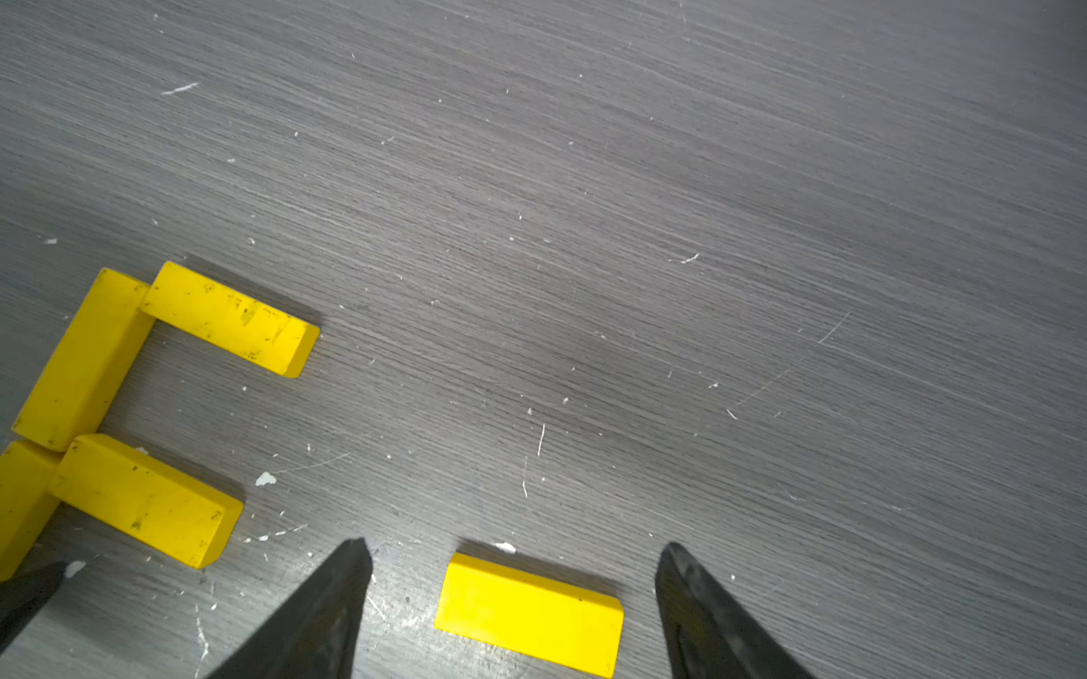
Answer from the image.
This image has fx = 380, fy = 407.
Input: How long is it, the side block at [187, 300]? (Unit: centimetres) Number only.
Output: 9.6
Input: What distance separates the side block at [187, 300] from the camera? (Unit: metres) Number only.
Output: 0.213
